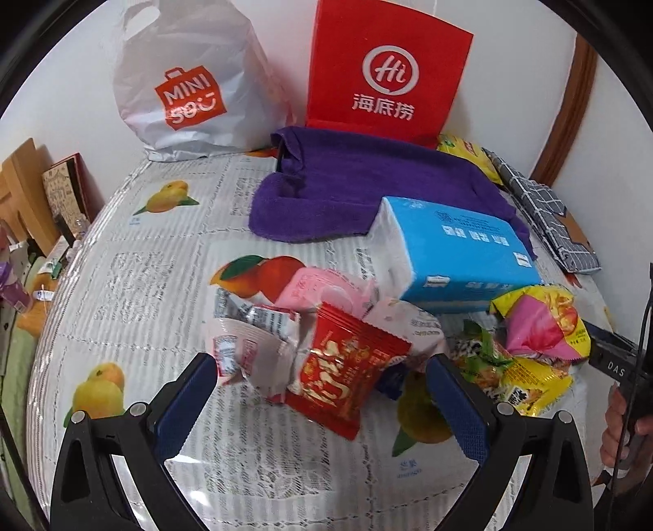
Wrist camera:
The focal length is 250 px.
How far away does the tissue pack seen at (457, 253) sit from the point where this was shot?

About 162 mm.

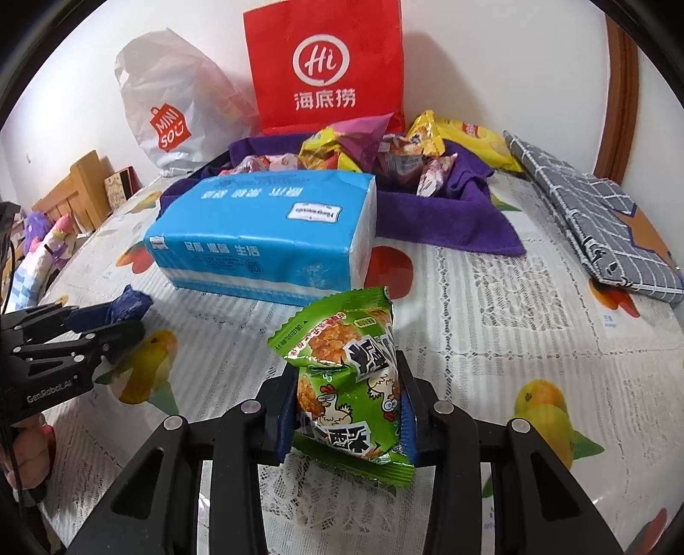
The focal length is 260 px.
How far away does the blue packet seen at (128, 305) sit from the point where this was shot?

About 141 mm.

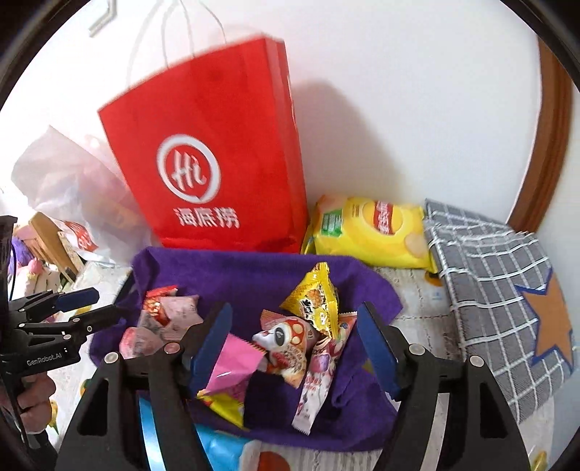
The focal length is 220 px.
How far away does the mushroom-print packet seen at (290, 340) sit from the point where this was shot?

About 174 mm.

